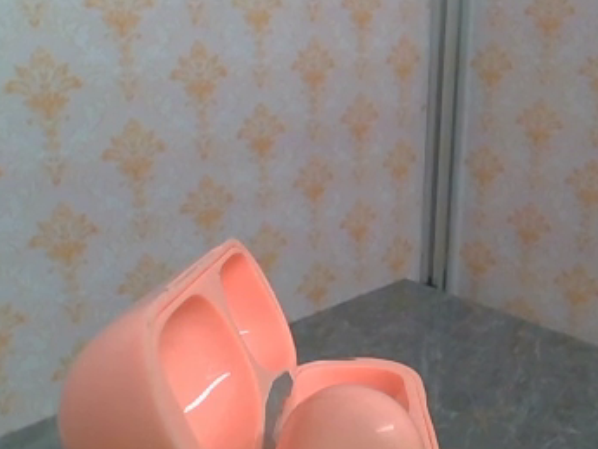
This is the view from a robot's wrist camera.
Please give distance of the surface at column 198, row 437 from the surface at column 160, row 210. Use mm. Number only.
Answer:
592
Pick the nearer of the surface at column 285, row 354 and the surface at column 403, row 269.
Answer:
surface at column 285, row 354
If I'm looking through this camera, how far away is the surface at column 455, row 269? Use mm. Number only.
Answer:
915
